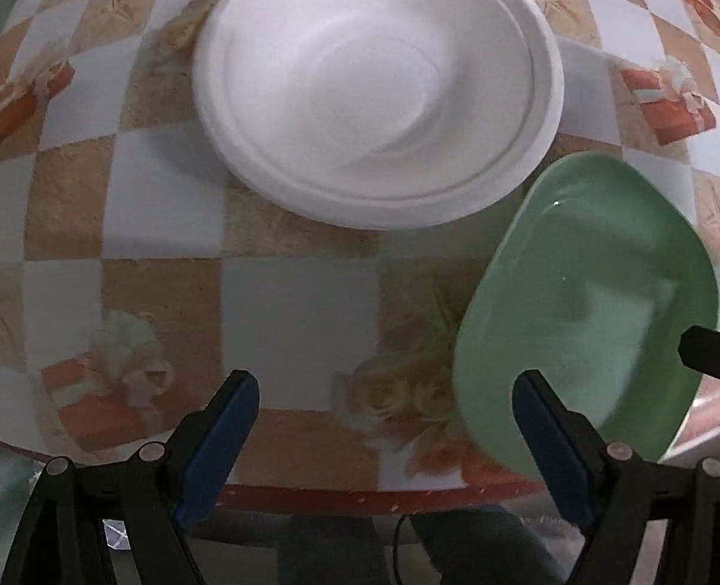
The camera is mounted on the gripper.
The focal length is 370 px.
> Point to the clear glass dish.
not in view
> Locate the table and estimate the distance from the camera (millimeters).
(297, 288), 164 mm
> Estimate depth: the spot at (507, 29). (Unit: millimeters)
144
